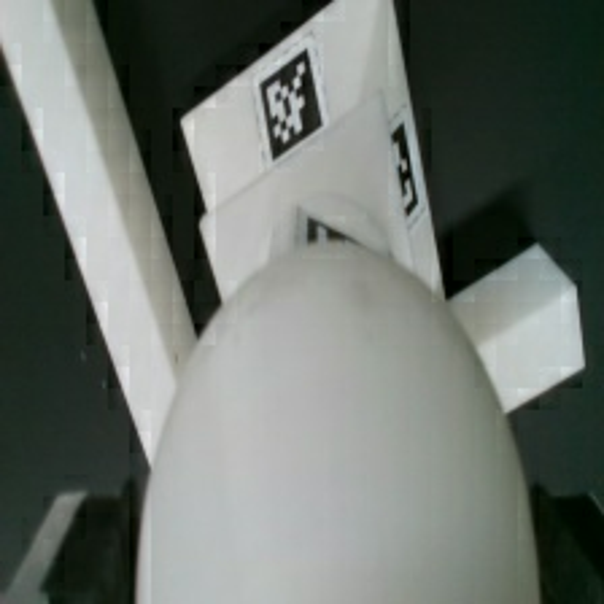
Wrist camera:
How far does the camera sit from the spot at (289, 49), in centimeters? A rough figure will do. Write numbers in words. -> Sixteen centimetres.
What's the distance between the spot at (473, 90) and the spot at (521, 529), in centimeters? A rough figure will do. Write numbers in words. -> Fourteen centimetres.
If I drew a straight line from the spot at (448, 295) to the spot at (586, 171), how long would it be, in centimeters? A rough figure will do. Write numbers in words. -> Six centimetres.
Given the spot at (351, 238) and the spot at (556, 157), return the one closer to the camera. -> The spot at (351, 238).
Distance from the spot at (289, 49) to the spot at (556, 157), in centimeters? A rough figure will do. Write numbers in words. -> Twelve centimetres.
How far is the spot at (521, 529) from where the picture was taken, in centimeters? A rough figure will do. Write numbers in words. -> Six centimetres.
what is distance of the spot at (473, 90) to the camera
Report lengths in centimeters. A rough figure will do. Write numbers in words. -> Eighteen centimetres.
